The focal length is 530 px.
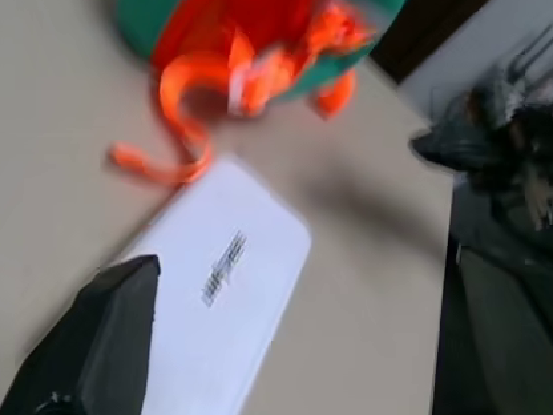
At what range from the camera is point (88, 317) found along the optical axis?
0.296ft

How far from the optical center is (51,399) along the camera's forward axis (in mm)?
73

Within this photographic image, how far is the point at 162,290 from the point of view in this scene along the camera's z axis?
0.263 metres

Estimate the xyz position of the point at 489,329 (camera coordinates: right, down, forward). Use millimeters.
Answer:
(44, 25, 108)

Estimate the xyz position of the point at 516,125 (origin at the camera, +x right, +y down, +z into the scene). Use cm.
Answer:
(18.2, -6.1, 40.4)

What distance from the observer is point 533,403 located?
0.282 ft

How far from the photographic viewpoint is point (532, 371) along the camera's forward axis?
8.8cm

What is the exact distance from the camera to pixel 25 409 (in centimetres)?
7.2

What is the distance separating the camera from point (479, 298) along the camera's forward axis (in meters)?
0.114

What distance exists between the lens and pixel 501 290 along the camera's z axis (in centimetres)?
10.3

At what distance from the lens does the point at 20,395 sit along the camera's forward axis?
74mm

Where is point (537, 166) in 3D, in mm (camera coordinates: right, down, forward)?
(194, -30, 394)
